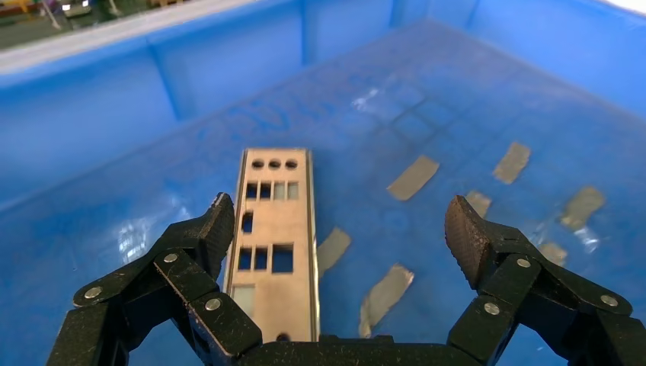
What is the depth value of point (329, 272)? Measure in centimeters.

19.6 centimeters.

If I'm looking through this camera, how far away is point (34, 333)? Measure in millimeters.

176 millimeters.

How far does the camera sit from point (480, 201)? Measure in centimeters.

23.0 centimeters.

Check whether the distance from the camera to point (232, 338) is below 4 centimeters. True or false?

False.

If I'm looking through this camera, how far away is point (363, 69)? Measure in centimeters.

33.7 centimeters.

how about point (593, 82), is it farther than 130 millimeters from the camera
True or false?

True.

